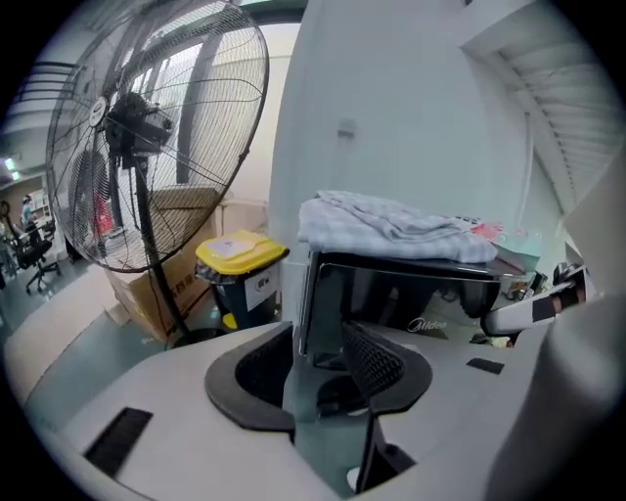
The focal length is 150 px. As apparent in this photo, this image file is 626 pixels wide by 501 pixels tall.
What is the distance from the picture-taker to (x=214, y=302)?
966mm

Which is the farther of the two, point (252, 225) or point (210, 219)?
point (252, 225)

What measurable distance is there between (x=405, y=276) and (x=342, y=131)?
87.4 cm

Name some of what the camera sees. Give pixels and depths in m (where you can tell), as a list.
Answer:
- yellow-lidded bin (241, 270): 0.573 m
- standing fan (147, 136)

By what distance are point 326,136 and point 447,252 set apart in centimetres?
84.8

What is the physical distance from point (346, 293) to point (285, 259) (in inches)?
28.62

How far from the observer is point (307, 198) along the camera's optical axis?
0.812m

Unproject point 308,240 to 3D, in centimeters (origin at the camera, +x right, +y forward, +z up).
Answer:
(-0.5, 8.9, 0.6)

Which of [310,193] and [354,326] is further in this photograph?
[310,193]

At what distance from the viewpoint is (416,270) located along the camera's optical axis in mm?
95

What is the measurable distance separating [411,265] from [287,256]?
0.761 m

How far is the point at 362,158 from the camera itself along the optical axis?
28.40 inches

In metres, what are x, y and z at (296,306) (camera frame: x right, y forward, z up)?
(-0.123, 0.893, -0.363)

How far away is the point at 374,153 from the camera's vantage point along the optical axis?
0.707 m

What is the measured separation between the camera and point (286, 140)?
0.686 meters

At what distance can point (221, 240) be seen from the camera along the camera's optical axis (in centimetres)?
73.9

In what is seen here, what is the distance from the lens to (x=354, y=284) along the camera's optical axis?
0.320 feet

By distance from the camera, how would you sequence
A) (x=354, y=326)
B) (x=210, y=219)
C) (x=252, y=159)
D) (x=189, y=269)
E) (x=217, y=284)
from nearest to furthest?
(x=354, y=326), (x=217, y=284), (x=189, y=269), (x=210, y=219), (x=252, y=159)
